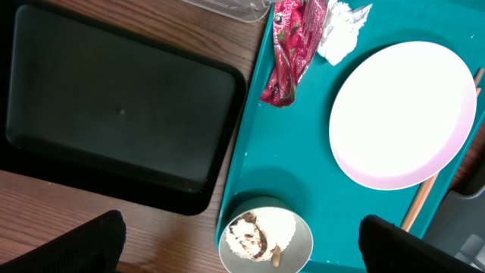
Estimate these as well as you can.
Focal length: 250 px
Please indicate whether the gripper jaws are to the right or left of the white tissue in the image. left
With the black tray seen at (122, 105) held fixed, is a leftward move what the gripper needs to line up with it? Return a boolean. true
Moving 40 centimetres along the pointing direction, do the gripper's fingertips undershoot the black tray seen at (122, 105)? Return a boolean. false
